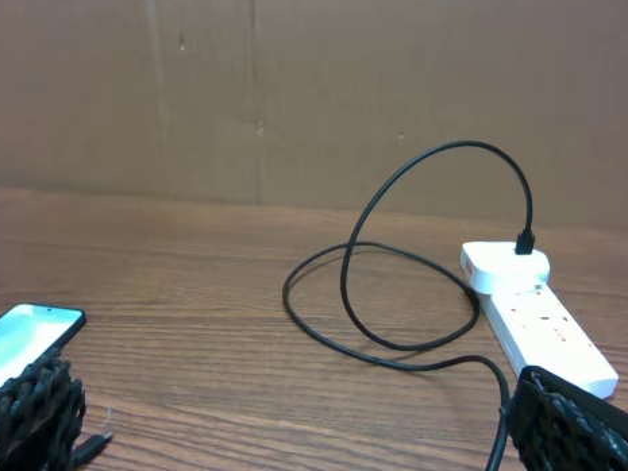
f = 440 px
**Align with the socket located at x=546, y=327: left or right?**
Easy: right.

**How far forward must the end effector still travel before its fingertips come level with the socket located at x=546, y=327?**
8.5in ahead.

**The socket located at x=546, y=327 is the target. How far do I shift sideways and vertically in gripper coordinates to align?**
It's 7.7in right and 5.9in down.

